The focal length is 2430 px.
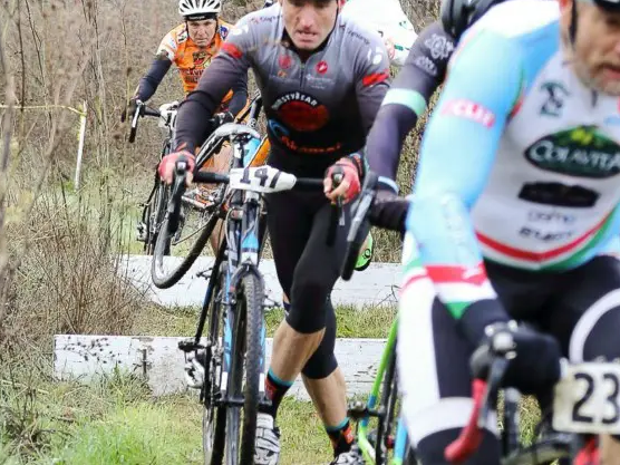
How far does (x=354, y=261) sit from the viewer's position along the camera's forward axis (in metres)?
6.79

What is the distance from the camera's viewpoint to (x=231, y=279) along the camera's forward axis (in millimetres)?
10076

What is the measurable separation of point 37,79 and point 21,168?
3.36 metres

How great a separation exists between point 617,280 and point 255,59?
16.4 ft

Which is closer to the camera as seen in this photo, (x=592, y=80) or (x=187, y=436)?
(x=592, y=80)

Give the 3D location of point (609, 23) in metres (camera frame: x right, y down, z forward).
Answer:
(0.61, -0.43, 4.98)

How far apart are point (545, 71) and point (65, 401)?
7364mm

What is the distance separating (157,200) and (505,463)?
45.7 feet

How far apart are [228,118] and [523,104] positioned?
36.2ft

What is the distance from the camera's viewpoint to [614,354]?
17.8 feet

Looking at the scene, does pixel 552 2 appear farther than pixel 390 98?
No

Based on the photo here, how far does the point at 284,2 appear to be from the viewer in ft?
34.2

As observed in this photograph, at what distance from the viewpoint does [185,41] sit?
20816 millimetres

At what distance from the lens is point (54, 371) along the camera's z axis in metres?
13.3

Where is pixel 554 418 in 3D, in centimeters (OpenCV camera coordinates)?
(49, 37, 487)

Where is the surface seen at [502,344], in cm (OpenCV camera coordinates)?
(35, 20, 443)

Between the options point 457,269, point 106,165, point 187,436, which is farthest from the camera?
point 106,165

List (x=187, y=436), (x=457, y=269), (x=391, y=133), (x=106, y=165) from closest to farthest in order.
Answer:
(x=457, y=269)
(x=391, y=133)
(x=187, y=436)
(x=106, y=165)

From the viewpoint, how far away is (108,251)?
49.4ft

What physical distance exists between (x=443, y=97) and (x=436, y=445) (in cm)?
78

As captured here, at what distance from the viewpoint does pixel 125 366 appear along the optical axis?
13.5 m

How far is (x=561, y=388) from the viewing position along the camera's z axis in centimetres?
480

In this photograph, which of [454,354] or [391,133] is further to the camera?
[391,133]
